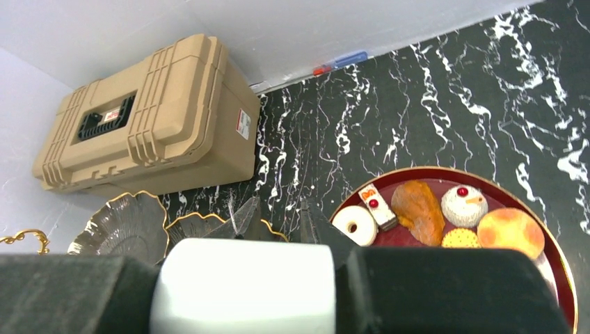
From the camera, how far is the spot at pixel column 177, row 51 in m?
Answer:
0.521 m
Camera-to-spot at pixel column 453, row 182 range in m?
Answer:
0.428 m
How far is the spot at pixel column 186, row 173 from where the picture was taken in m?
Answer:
0.578 m
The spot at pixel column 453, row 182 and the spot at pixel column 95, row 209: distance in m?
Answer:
0.783 m
